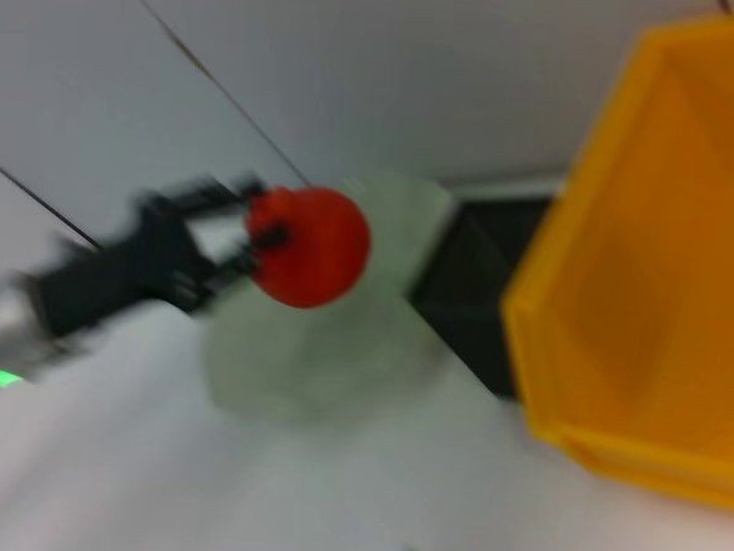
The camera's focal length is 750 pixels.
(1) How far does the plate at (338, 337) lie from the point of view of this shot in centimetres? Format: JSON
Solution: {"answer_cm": 54.5}
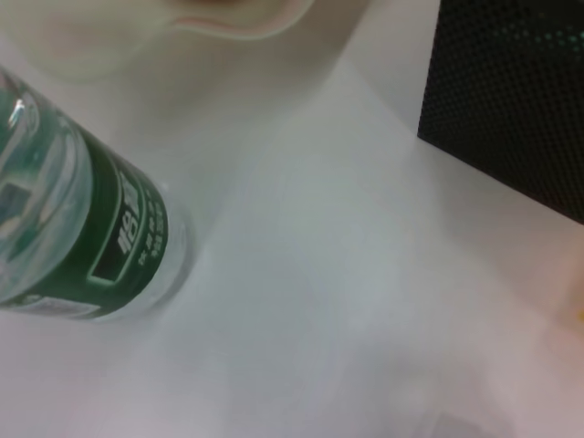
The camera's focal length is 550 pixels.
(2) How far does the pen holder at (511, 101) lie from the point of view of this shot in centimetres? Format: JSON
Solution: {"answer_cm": 15.7}
